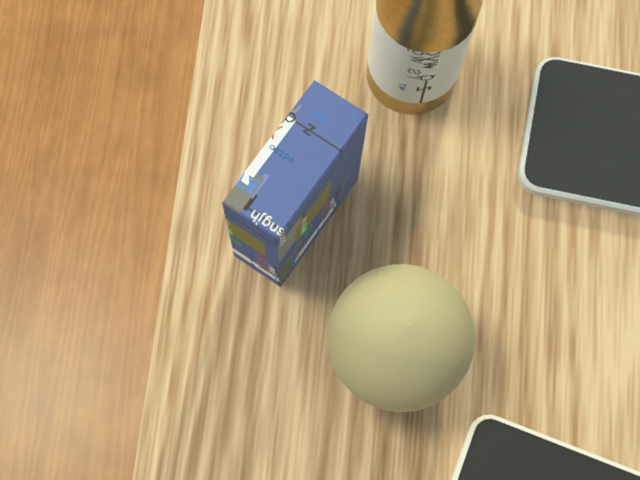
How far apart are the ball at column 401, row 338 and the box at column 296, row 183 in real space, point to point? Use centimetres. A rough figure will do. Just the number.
8
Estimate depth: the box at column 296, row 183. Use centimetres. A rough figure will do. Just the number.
43
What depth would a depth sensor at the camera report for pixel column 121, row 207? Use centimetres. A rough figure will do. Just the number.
127
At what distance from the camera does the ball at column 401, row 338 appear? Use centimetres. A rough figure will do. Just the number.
44
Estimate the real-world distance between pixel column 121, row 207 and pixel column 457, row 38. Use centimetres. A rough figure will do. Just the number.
86
